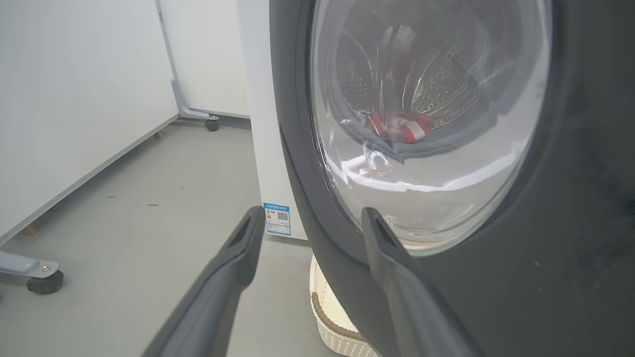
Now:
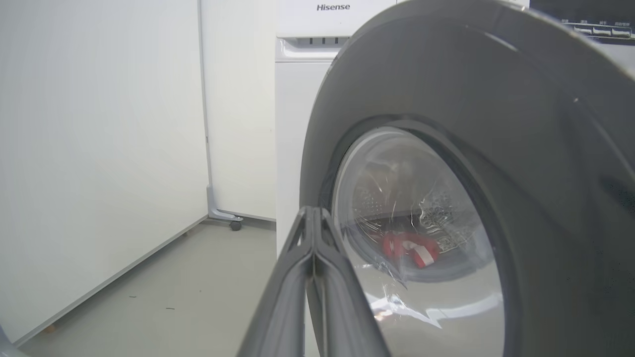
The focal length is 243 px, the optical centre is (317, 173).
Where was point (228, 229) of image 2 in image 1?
[204, 129]
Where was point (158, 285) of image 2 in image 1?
[135, 183]
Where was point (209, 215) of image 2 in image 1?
[180, 114]
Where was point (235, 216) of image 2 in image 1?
[209, 115]
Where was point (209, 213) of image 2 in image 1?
[180, 112]
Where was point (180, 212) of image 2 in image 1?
[145, 110]
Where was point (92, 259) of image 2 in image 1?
[53, 159]
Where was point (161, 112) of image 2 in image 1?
out of view
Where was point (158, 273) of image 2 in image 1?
[134, 173]
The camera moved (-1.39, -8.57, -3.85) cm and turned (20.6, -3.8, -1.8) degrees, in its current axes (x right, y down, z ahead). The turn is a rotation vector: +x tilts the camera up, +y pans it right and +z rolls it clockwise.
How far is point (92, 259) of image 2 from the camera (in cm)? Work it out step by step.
Same point in image 1: (53, 159)
Lens distortion: too large to triangulate
Depth ≈ 67.8 cm
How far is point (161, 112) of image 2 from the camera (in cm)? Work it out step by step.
Same point in image 1: out of view, so can't triangulate
Depth ≈ 85.7 cm
